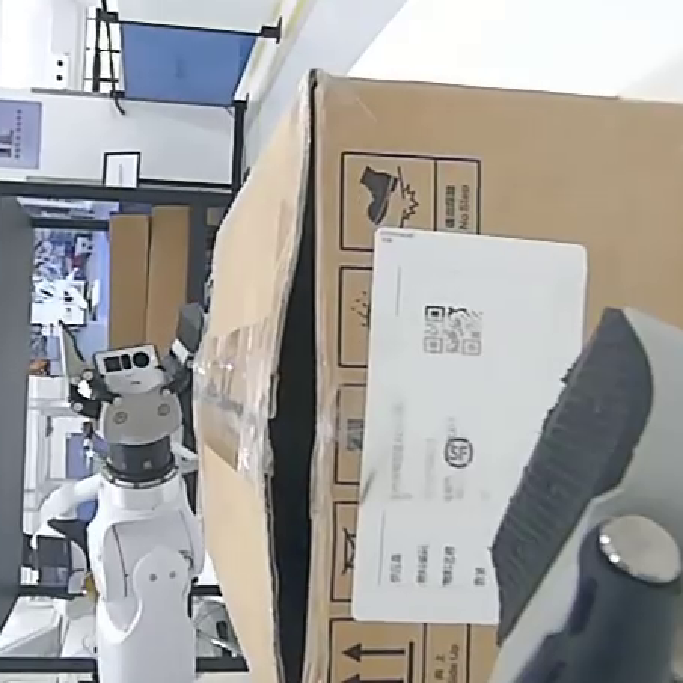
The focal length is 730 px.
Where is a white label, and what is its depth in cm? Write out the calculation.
Location: (475, 320)
Opposite edges: (457, 621), (482, 236)
Span in pixels = √((482 − 457)² + (621 − 236)²) = 386 px
Real span ≈ 14.6 cm
Distance = focal length × real span ÷ span in pixels = 730 × 14.6 ÷ 386 = 27.6 cm
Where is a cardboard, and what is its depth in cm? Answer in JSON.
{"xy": [649, 187], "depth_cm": 26.4}
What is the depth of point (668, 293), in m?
0.265
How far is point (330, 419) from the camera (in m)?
0.271
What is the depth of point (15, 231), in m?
1.175
